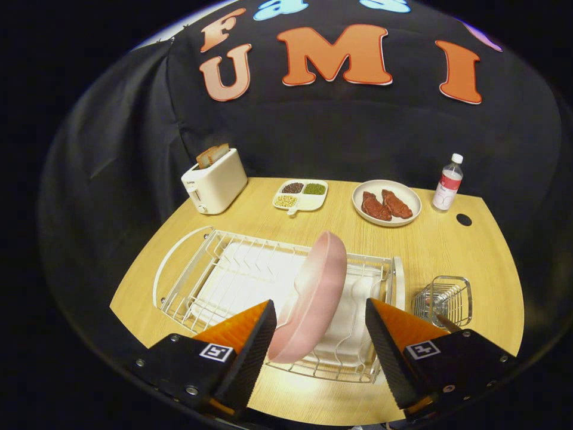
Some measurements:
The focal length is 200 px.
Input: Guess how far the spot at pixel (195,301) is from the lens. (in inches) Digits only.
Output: 13.5
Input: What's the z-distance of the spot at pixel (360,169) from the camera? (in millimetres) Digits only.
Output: 615
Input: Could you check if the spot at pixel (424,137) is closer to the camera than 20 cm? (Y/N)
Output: N
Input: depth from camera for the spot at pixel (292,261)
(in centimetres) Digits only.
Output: 38.6
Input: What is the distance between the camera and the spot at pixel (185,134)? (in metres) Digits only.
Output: 0.794
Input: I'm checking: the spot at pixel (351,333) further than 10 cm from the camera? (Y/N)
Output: Y
